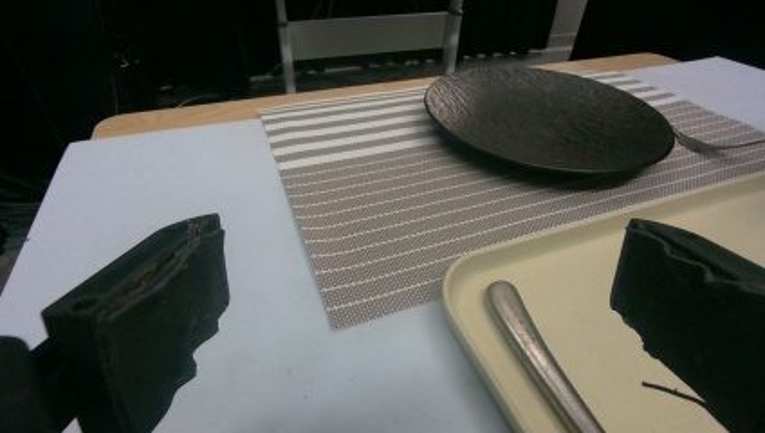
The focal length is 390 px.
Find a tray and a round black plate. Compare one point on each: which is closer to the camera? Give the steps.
Tray: at (556, 264), depth ~ 22.6 cm
Round black plate: at (551, 121), depth ~ 35.8 cm
Depths: 22.6 < 35.8
Closer to the camera: tray
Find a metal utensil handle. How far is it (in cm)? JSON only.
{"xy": [506, 302], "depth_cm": 19.9}
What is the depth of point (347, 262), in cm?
22.5
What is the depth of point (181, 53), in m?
1.53
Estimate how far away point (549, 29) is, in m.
2.47
